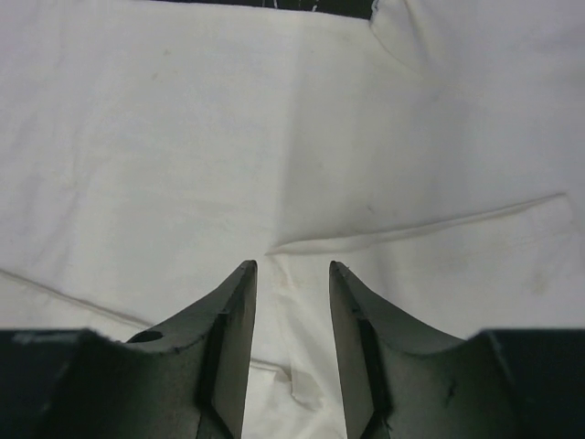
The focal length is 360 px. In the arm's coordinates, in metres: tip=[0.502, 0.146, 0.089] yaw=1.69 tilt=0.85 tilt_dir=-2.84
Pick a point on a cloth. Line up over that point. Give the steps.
Cloth: pixel (184, 142)
Going straight down, the gripper lands at: (318, 250)
Error right in the image ≈ -0.086 m
Error up in the image ≈ 0.070 m
Image right, in the arm's axes = (cos(yaw), sin(yaw)) = (cos(1.69), sin(1.69)) = (-0.119, 0.993)
Image up, in the arm's axes = (-sin(yaw), cos(yaw)) = (-0.993, -0.119)
Move = error right × image right + error up × image up = -0.086 × (-0.119, 0.993) + 0.070 × (-0.993, -0.119) = (-0.059, -0.094) m
Target = tip + move = (0.502, 0.146) + (-0.059, -0.094) = (0.443, 0.052) m
Length of the move = √((-0.059)² + (-0.094)²) = 0.111 m
Already lined up (within 0.02 m)? 0.111 ≥ 0.02, so no
